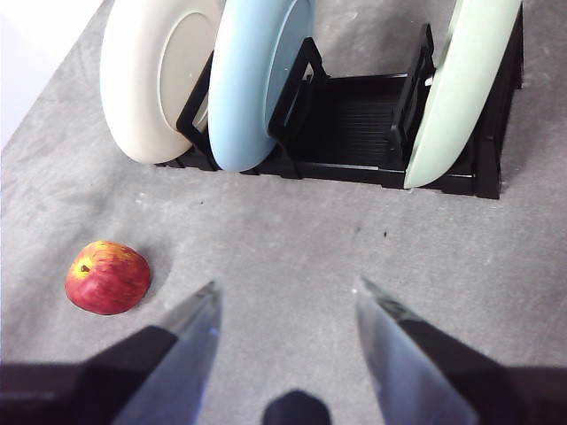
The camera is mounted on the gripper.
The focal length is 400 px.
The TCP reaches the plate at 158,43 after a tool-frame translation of 4.7 inches left, 3.3 inches up and 11.1 inches forward.
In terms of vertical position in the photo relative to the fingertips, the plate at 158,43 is further up.
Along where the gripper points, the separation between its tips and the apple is 8.4 inches.
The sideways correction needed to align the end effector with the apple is 6.8 inches left.
